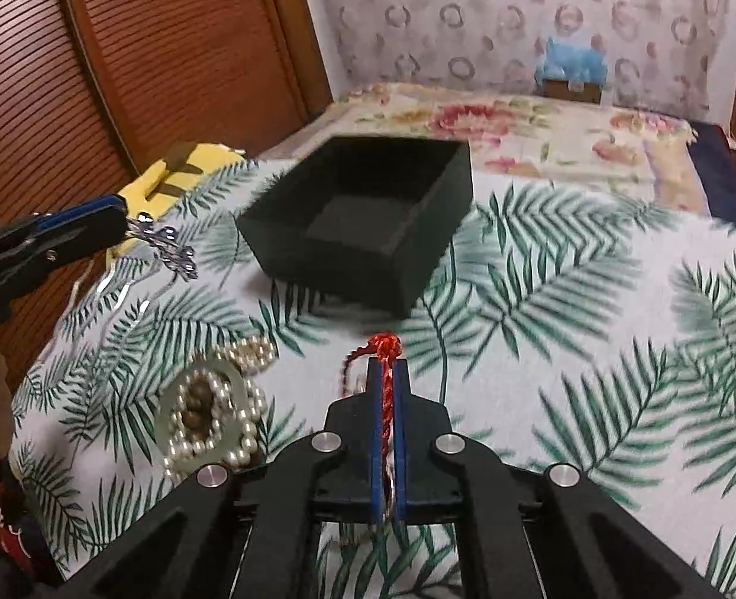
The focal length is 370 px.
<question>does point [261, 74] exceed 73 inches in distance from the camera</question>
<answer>No.</answer>
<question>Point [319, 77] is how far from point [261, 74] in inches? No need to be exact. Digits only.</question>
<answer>43</answer>
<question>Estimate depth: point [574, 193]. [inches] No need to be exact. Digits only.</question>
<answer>10</answer>
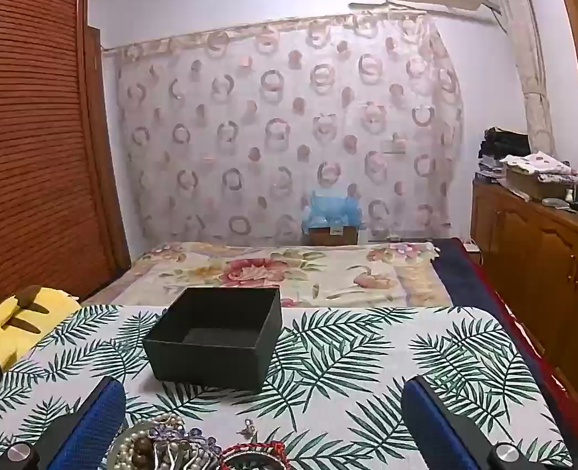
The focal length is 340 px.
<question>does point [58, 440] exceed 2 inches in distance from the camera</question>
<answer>Yes.</answer>
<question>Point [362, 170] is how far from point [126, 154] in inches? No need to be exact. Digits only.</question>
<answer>65</answer>
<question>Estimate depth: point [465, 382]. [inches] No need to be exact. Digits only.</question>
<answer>12</answer>
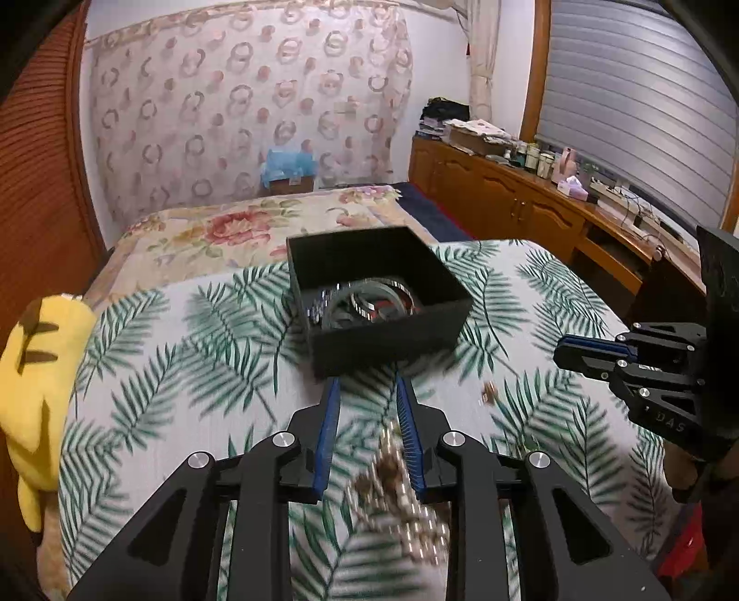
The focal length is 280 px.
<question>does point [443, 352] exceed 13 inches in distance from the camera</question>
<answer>No.</answer>
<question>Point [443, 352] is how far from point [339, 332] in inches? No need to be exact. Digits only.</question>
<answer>4</answer>
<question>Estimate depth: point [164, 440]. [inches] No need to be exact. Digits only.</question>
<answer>6</answer>
